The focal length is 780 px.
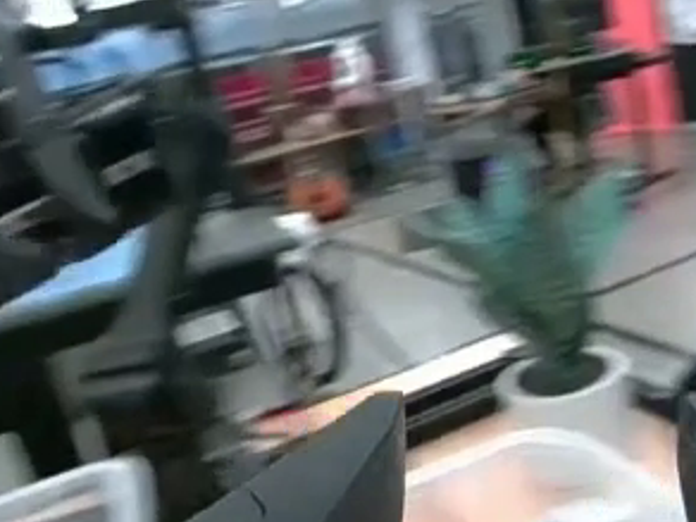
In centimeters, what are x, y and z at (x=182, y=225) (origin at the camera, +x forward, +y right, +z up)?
(72.3, -14.6, 3.2)

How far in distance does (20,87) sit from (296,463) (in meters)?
0.420

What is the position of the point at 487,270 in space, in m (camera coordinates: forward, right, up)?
(0.534, 0.100, -0.007)

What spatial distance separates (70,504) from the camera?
463 mm

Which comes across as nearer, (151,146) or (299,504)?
(299,504)

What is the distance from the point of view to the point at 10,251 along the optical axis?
0.378 meters

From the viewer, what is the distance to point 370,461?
0.265 ft

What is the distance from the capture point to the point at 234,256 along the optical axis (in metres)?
1.082

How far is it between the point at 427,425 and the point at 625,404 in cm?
20.6

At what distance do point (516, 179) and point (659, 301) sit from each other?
8.871 feet

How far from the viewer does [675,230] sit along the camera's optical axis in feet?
12.512

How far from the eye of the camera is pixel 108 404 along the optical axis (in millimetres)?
612

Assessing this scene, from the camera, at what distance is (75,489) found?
45.8 cm

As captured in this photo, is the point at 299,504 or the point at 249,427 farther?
the point at 249,427

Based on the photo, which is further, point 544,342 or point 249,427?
point 249,427

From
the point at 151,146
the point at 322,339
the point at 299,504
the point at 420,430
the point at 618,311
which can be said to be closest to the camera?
the point at 299,504

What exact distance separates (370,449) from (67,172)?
14.66 inches

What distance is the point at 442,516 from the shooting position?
1.849 ft

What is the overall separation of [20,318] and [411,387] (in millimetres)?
516

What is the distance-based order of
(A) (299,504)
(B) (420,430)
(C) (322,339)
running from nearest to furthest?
(A) (299,504), (B) (420,430), (C) (322,339)

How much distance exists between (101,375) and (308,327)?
0.931m

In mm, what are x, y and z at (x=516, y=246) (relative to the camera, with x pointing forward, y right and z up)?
(511, 116, 10)

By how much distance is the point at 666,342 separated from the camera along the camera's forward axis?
2.609 meters
